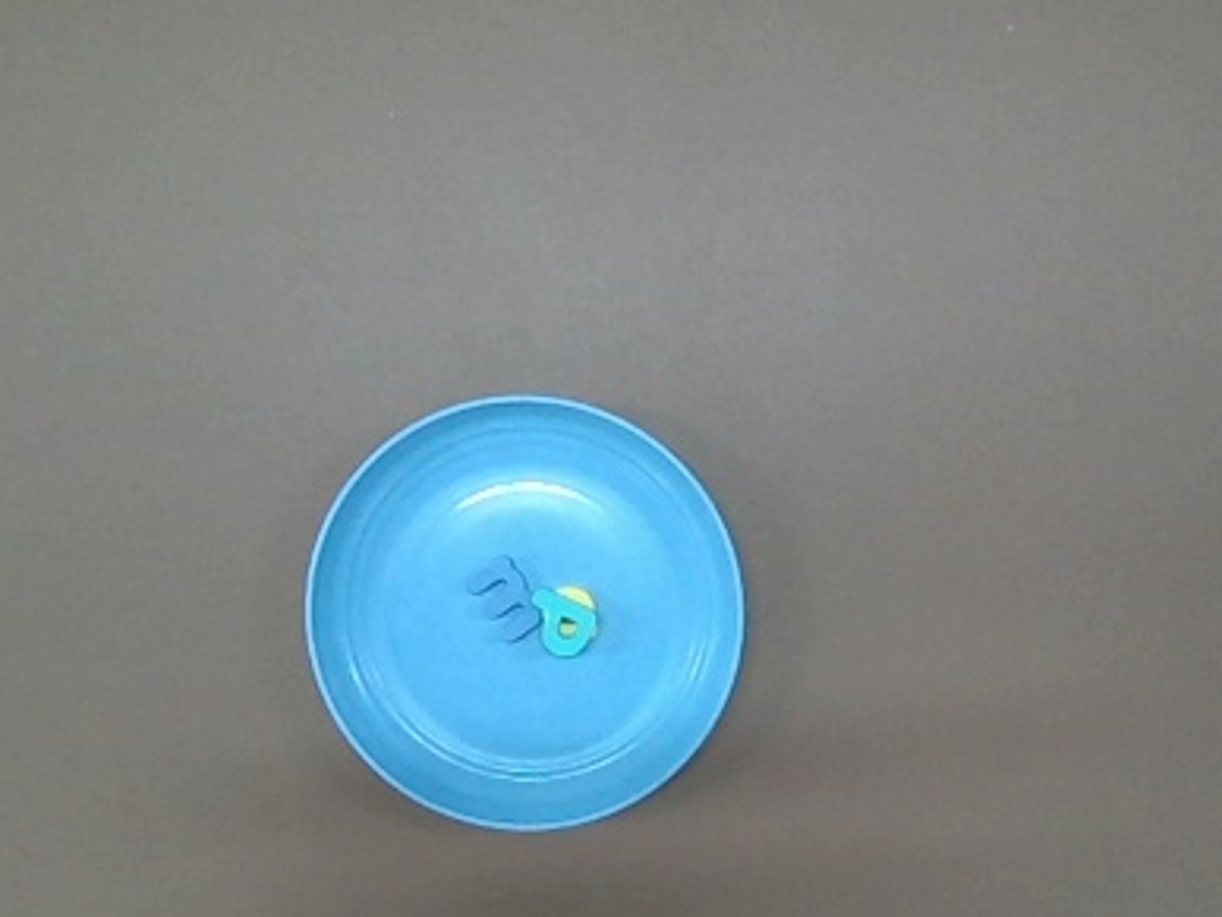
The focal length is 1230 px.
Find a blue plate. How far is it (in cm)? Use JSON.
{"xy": [524, 597], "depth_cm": 56.6}
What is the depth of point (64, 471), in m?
0.562
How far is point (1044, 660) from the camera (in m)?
0.583
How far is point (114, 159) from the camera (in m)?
0.549
